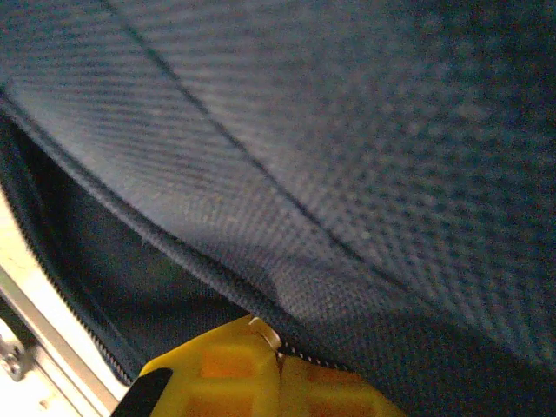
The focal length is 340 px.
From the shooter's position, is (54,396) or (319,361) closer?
(319,361)

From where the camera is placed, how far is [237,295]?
0.230 feet

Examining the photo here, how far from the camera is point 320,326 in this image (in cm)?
6.2

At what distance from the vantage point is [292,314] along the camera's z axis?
2.61 inches

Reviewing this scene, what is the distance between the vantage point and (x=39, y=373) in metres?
0.295

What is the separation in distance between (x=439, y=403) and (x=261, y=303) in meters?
0.035

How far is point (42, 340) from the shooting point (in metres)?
0.273

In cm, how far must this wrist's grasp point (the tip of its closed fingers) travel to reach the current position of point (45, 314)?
24.5

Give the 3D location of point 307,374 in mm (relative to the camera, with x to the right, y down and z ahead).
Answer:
(6, 31, 63)

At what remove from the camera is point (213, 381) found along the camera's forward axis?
60 millimetres

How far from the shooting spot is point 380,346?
5.6cm

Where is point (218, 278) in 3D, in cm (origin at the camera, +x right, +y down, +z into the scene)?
(-1.2, 1.5, 7.1)

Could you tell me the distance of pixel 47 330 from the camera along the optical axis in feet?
0.867

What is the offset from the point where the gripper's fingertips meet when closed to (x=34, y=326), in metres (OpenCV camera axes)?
(-0.194, 0.061, 0.175)

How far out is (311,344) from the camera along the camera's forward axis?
70 mm

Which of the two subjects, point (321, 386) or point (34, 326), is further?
point (34, 326)

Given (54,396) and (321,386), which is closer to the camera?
(321,386)

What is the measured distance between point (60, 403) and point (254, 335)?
1.018 feet

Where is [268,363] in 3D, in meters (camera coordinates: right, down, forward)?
(-0.001, 0.030, 0.066)

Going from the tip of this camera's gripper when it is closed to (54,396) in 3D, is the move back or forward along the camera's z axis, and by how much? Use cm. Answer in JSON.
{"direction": "forward", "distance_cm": 19.7}

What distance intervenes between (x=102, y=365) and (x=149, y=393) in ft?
0.736

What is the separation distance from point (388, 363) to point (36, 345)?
326 millimetres
